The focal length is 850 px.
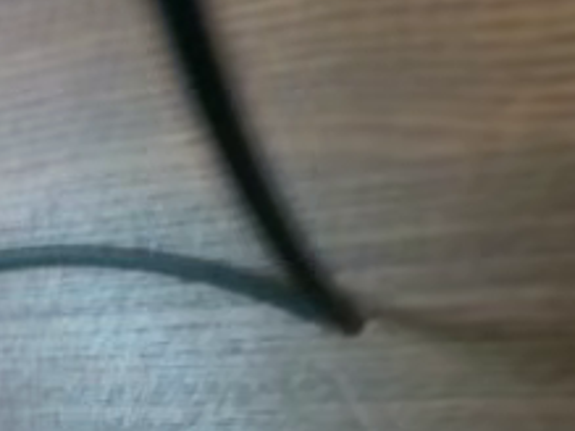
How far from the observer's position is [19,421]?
0.590ft

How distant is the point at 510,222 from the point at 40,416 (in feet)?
0.326

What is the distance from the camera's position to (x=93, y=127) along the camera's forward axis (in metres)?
0.187

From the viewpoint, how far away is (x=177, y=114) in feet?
0.583

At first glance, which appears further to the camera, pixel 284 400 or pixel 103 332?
pixel 103 332

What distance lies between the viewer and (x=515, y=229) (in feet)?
0.460

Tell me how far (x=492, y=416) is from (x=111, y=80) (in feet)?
0.344

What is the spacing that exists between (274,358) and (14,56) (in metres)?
0.093

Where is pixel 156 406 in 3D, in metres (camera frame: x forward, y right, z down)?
(0.166, -0.023, 0.035)

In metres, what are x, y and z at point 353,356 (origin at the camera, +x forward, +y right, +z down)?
(0.150, 0.012, 0.025)

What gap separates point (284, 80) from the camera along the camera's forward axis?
0.551 ft

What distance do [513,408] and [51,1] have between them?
133mm

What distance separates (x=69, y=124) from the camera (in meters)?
0.190

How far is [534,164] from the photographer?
14.1 cm

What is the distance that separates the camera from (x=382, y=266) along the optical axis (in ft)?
0.494

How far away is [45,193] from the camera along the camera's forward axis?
189mm

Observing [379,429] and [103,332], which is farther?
[103,332]

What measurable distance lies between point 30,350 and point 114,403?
0.91 inches

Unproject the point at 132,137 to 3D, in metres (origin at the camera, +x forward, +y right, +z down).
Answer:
(0.182, -0.030, -0.015)

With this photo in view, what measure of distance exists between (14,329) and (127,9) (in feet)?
0.227

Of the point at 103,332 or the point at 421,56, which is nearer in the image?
the point at 421,56
